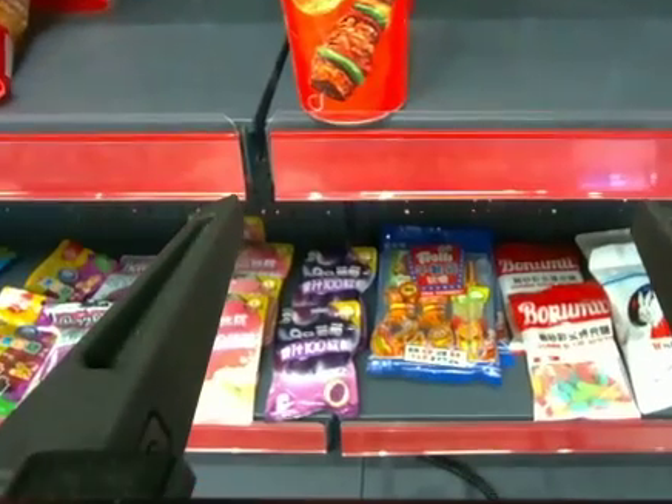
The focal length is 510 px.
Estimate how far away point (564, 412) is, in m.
0.589
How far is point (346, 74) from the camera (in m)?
0.264
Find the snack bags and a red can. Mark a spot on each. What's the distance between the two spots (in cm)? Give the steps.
Snack bags: at (435, 307), depth: about 65.3 cm
Red can: at (342, 30), depth: about 24.8 cm
Difference in the image plane: about 20.3 cm
Depth difference = 65.3 - 24.8 = 40.5 cm
Distance = sqrt(difference in the image plane^2 + depth difference^2) = sqrt(20.3^2 + 40.5^2) = 45.3 cm
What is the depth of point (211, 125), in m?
0.291
